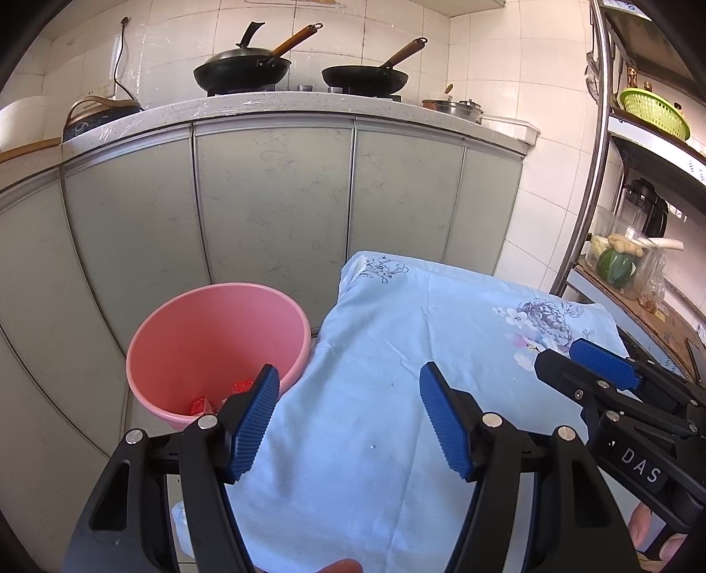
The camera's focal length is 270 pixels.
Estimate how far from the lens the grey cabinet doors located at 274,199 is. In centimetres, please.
Around 61.4 cm.
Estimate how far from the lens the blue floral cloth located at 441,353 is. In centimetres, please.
Around 29.3 cm.
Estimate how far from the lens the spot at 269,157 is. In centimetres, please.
Around 55.2 cm.
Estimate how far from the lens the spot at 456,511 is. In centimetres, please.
Around 14.8 cm.
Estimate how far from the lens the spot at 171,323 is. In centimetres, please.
Around 31.0 cm.
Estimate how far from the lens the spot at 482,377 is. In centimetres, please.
Around 26.5 cm.
